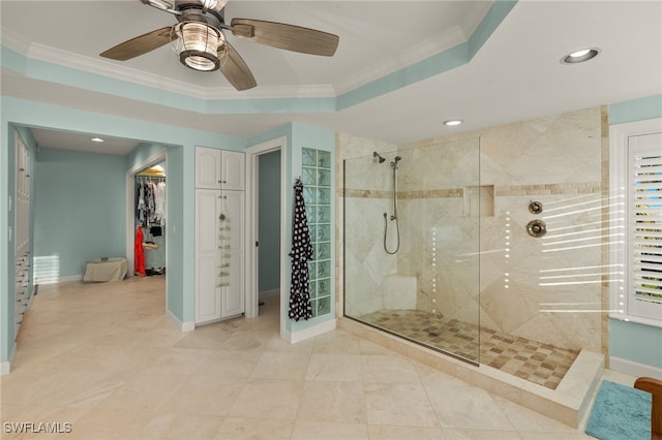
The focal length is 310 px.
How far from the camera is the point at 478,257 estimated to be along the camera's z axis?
9.41 ft

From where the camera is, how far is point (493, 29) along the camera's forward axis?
5.22 feet

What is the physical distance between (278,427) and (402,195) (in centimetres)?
268

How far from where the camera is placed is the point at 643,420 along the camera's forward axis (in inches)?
79.4

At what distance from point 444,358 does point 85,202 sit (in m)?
6.93

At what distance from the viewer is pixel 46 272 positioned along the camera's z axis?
576 cm

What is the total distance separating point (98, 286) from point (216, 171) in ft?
12.2

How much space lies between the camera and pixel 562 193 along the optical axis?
289 cm

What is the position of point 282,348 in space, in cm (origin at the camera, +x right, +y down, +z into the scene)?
(-47, 127, 309)

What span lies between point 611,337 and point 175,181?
4.58 m

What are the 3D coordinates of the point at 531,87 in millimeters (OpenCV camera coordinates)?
(1452, -964, 2281)

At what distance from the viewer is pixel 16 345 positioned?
2.96m

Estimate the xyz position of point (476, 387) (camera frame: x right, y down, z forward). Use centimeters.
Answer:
(110, 128, 239)

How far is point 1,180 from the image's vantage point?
2.55 metres

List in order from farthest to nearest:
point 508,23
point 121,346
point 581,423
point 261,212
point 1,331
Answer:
1. point 261,212
2. point 121,346
3. point 1,331
4. point 581,423
5. point 508,23

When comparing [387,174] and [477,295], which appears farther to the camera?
[387,174]

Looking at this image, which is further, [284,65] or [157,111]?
[157,111]

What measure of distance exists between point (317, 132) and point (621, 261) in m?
2.98

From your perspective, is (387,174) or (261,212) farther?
(261,212)

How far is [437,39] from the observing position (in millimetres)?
2029

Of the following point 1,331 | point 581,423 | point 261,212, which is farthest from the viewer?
point 261,212

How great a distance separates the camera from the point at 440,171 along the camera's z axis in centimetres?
334

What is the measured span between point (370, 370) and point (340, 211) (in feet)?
5.68
